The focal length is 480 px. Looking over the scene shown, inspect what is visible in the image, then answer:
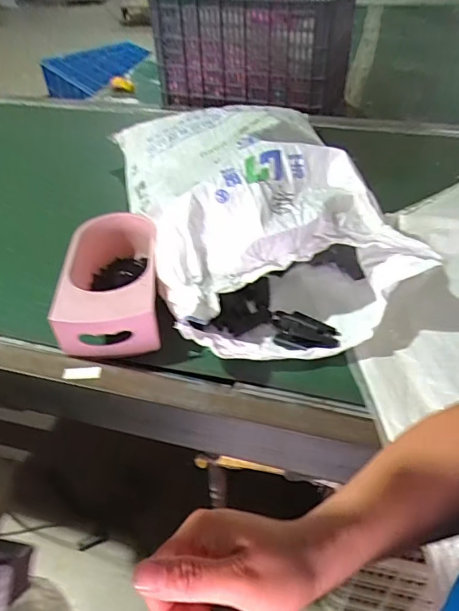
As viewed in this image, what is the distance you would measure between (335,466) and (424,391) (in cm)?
16.4

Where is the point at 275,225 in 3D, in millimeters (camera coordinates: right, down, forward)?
(71, -124, 739)

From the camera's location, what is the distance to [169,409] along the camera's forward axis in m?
0.674

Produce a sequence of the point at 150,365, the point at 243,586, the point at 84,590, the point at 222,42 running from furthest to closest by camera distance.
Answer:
the point at 222,42, the point at 84,590, the point at 150,365, the point at 243,586

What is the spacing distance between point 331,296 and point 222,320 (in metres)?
0.204

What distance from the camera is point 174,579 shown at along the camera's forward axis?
0.838ft

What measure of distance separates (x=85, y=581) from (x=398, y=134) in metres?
1.926

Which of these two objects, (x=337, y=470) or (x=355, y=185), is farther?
(x=355, y=185)

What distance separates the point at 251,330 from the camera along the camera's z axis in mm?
792

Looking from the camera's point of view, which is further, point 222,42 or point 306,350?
point 222,42

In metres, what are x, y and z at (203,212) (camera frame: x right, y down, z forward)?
(-0.040, -0.147, 0.752)

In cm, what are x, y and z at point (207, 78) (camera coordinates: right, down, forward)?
(-9.4, -99.5, 208.9)

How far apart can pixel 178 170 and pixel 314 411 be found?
65.1 centimetres

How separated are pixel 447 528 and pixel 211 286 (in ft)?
1.552

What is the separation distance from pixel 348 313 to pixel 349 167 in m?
0.265

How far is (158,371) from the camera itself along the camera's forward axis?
0.742 metres

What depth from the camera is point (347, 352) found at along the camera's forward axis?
71.9 cm

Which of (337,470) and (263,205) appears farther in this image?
(263,205)

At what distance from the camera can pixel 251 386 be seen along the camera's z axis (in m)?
0.699

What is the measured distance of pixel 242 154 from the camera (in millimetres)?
819

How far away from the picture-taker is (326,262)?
934 mm

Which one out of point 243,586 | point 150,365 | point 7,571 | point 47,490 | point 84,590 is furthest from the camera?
point 47,490

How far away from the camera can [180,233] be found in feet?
2.422
